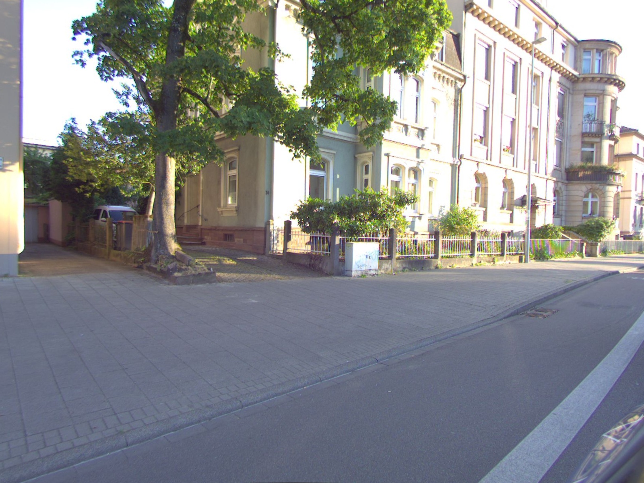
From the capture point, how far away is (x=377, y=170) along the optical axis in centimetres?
1639

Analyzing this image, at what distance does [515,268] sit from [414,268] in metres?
4.50

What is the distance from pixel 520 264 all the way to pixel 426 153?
604 centimetres

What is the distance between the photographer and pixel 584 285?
12.9 metres

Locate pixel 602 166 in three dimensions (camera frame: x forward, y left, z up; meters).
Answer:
(32.63, -21.75, 5.60)

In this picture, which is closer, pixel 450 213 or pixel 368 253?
pixel 368 253

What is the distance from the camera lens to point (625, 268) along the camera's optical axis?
60.7 feet

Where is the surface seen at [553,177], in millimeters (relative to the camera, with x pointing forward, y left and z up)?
(31018, -17204, 4606)

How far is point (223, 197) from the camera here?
16647 millimetres

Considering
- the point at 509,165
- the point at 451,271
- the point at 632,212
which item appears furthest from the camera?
the point at 632,212

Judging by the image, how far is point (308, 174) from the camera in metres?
17.1

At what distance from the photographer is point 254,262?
1245cm

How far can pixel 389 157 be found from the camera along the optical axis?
1664 cm

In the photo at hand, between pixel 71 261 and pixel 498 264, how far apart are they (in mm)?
15765

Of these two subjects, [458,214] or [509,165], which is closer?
[458,214]

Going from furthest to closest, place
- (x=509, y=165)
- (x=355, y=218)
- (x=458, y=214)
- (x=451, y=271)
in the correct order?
(x=509, y=165) > (x=458, y=214) > (x=451, y=271) > (x=355, y=218)

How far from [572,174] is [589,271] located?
811 inches

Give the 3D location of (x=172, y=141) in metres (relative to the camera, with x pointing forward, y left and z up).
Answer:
(8.68, 3.34, 2.14)

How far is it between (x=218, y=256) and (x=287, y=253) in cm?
227

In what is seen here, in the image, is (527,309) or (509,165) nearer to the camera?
(527,309)

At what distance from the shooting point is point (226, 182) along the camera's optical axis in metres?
16.7

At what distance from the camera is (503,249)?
18.5 meters

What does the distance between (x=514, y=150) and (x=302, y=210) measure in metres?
20.3
